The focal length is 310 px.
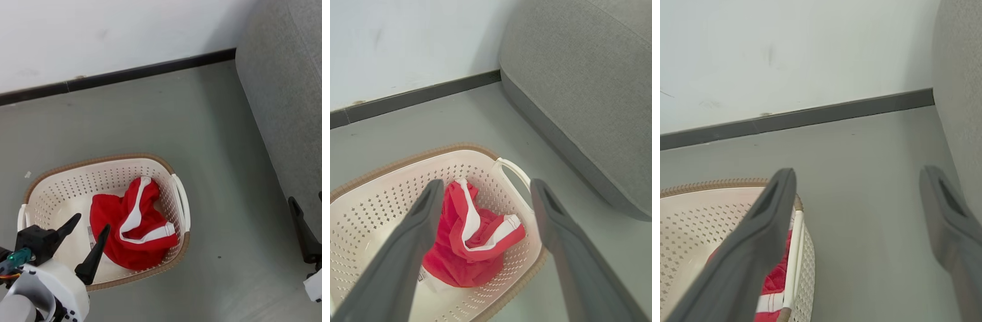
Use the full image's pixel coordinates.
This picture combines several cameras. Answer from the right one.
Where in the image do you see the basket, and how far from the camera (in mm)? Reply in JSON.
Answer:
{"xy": [676, 237], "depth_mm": 521}

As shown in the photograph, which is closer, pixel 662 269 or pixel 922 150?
pixel 662 269

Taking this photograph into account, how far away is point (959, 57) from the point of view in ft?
1.06

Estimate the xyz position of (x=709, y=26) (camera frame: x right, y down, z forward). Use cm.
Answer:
(-18.0, -22.1, 52.2)

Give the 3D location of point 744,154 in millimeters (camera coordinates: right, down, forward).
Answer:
(-162, -14, 687)

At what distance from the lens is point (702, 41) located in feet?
1.79

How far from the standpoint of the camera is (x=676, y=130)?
0.72 metres

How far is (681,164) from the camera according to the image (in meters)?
0.72

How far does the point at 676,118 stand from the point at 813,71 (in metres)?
0.33

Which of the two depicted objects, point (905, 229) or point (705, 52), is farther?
point (705, 52)

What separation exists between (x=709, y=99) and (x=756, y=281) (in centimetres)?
62.7

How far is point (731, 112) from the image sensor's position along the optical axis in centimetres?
67.7

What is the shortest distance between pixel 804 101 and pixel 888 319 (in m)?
0.43

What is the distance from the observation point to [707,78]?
0.61 metres

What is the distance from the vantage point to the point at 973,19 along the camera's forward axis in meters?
0.29

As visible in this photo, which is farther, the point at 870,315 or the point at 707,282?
the point at 870,315

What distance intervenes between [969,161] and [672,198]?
403 millimetres

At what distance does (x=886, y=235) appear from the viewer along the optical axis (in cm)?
48.8
